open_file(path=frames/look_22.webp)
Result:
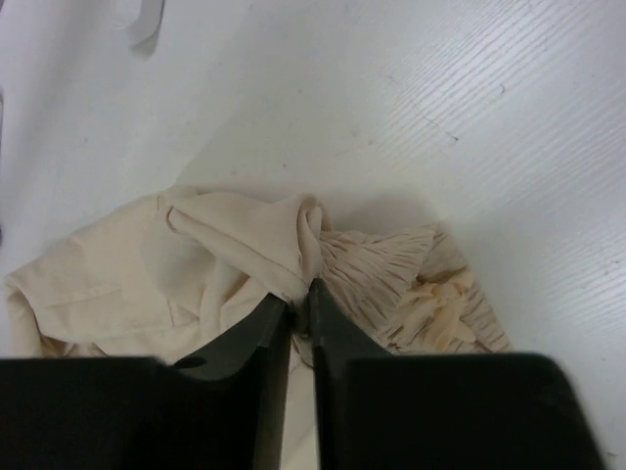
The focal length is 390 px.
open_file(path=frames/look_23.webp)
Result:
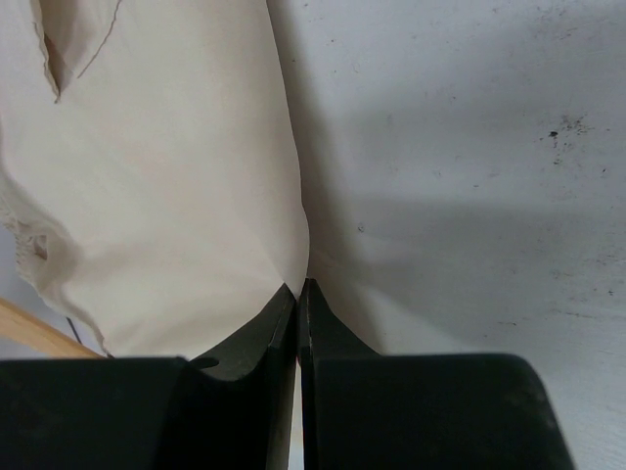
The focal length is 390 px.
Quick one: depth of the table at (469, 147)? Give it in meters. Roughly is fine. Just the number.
0.10
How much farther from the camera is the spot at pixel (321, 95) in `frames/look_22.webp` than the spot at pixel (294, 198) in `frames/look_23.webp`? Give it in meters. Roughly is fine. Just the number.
0.12
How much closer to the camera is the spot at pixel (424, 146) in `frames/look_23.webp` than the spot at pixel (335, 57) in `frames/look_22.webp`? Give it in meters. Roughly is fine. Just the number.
0.15
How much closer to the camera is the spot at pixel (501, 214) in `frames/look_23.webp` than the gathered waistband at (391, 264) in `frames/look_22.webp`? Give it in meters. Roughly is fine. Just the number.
0.12
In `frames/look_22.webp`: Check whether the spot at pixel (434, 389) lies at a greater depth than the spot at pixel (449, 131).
no
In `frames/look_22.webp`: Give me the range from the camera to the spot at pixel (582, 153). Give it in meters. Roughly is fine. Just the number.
0.22
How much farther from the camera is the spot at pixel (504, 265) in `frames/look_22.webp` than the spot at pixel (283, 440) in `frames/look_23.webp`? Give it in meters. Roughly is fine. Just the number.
0.18
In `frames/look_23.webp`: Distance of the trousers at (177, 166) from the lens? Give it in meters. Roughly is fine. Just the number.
0.18
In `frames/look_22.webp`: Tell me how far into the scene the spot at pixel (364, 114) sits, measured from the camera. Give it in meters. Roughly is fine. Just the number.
0.26
